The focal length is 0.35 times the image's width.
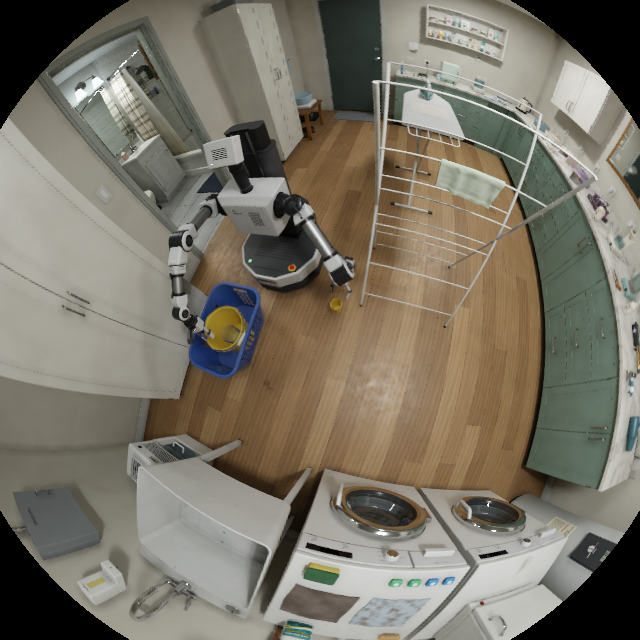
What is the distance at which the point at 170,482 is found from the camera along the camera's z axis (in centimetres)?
51.5

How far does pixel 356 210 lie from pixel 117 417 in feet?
8.526

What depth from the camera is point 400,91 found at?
162.9 cm

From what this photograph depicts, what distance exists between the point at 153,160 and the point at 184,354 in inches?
94.76

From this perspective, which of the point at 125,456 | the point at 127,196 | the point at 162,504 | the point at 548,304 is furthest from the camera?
the point at 548,304

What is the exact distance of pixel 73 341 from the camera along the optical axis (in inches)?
21.75

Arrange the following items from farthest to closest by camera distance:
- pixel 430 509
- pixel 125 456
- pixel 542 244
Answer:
1. pixel 542 244
2. pixel 125 456
3. pixel 430 509

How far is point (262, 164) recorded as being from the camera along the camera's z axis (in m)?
0.855

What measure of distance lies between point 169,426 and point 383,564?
1.741m

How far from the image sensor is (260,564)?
0.576m

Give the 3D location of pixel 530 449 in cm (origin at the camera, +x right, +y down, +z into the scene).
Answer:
(158.6, 97.6, 94.5)

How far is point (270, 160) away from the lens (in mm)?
836

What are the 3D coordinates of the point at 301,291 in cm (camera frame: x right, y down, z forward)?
(-13.0, -20.1, 156.8)

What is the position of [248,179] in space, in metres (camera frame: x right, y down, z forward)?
(-0.325, -0.639, 0.848)

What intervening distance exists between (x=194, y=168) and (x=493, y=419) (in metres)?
4.159

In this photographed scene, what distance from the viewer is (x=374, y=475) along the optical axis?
44.94 inches

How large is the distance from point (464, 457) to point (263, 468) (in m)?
1.347

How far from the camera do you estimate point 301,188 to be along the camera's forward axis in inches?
75.03

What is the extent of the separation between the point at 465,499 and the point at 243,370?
63.41 inches

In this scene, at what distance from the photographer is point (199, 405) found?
1412mm

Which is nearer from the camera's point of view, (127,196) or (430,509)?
(430,509)

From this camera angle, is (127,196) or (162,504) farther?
(127,196)
